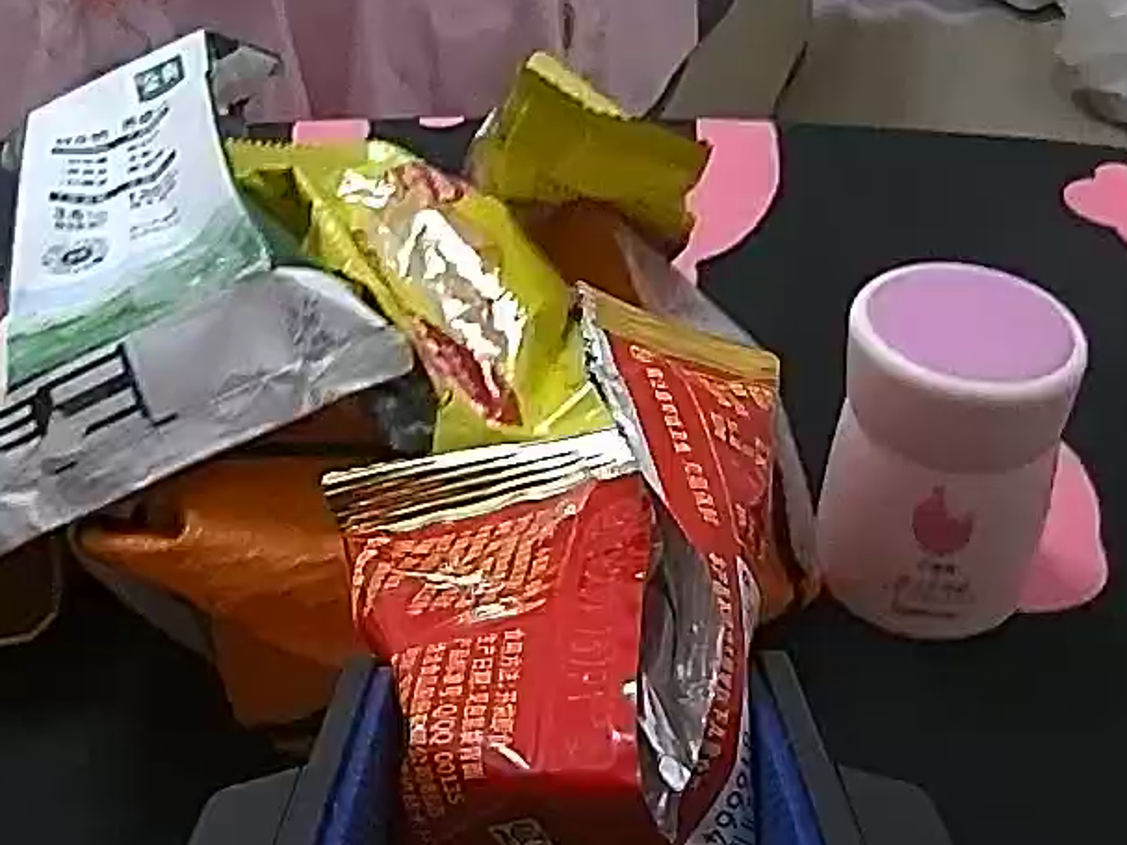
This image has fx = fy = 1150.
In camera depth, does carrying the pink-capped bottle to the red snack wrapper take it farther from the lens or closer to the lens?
closer
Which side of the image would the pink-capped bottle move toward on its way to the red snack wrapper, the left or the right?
left
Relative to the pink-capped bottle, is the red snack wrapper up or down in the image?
down
